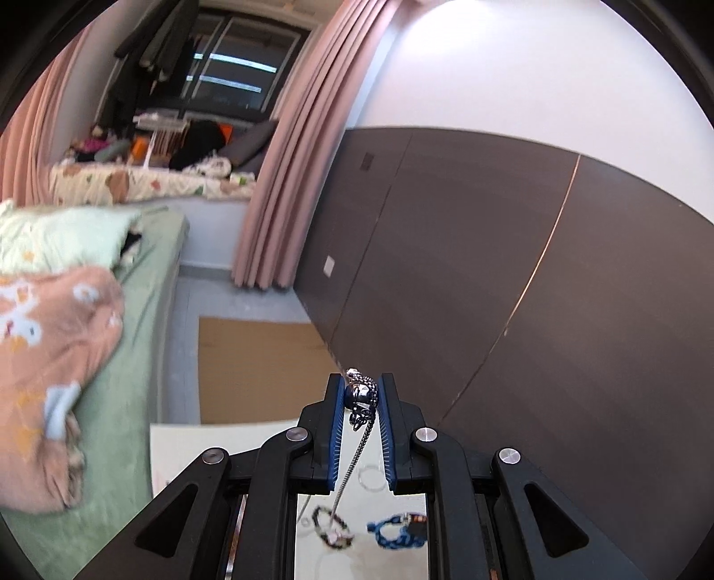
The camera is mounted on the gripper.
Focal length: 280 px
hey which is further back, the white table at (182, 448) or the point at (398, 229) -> the point at (398, 229)
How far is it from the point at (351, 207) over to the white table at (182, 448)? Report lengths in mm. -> around 1297 millimeters
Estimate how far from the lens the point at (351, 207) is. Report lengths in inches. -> around 53.4 inches
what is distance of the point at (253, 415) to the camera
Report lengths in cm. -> around 91.8 centimeters
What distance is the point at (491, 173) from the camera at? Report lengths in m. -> around 0.706 meters
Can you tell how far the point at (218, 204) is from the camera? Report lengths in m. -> around 1.410 meters
